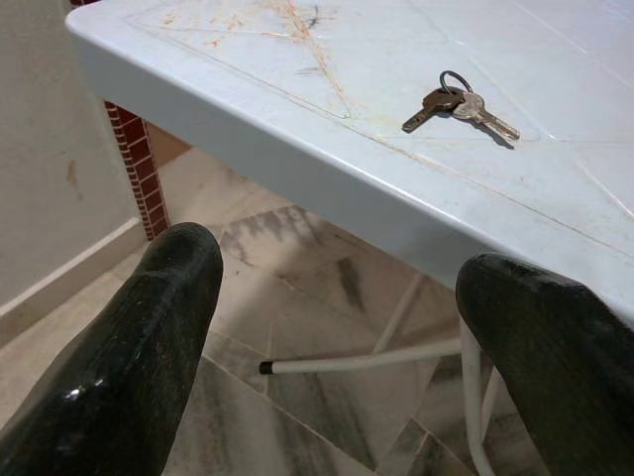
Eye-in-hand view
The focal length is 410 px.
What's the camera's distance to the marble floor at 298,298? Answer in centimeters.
93.9cm

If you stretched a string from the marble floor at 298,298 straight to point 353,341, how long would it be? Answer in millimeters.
159mm

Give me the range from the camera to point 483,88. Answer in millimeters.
252mm

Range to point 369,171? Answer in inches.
7.5in

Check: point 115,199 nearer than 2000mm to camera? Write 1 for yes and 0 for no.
1

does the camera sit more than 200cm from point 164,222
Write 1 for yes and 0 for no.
0

